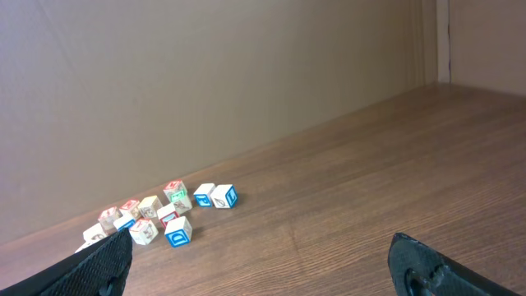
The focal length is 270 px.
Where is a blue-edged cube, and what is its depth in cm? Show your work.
Pixel: (177, 233)
Edge pixels: (174, 220), (183, 244)
Span in pixels = sqrt((183 - 174)^2 + (244 - 220)^2) = 26 px
Actual span ≈ 4.0 cm
Distance from the camera = focal length * actual span / span in pixels = 270 * 4.0 / 26 = 41.5 cm
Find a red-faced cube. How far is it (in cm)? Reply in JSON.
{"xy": [167, 213], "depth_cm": 45.1}
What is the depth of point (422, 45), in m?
0.625
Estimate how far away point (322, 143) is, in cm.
55.8
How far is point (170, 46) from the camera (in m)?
0.537
